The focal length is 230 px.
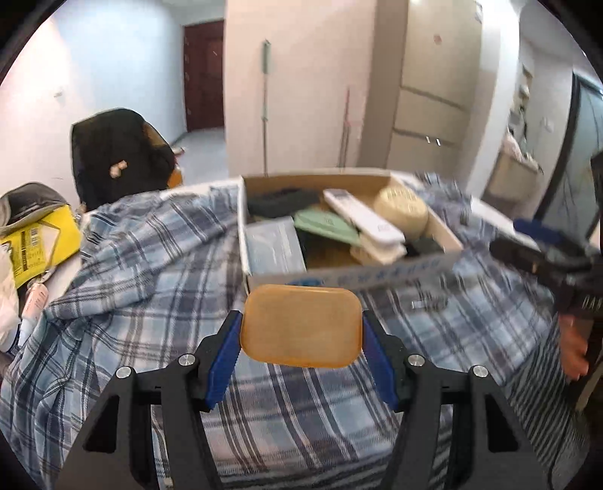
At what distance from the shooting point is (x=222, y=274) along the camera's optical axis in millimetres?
224

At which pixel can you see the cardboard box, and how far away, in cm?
(354,273), 19.6 cm

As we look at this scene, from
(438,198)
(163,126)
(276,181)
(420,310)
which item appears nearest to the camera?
(420,310)

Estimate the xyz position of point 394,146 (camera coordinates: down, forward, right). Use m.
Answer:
(-0.586, 1.082, 0.504)

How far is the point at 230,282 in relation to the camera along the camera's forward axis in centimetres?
21.6

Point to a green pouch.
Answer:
(325, 226)

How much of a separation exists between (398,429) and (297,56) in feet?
5.445

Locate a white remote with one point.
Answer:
[364, 220]

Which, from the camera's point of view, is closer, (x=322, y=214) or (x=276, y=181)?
(x=322, y=214)

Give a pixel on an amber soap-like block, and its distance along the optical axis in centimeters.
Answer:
(302, 325), 10.7 centimeters

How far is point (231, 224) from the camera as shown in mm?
286

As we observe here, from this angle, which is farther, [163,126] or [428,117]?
[163,126]

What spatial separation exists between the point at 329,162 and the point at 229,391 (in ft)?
5.462

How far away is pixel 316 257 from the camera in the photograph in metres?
0.252

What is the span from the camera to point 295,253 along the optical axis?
0.664 ft

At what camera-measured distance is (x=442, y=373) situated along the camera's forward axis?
0.063 meters

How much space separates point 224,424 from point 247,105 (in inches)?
62.39

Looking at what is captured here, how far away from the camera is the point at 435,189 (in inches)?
15.42

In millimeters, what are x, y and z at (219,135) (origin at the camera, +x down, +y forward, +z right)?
(-1934, 3260, -1330)

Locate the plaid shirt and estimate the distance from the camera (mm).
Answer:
[150, 271], 212 mm

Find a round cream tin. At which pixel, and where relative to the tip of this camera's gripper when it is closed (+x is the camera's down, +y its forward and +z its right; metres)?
(401, 211), offset (-0.085, 0.120, 0.117)

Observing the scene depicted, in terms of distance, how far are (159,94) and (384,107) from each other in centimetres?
298.8

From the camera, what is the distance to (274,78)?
1.148m
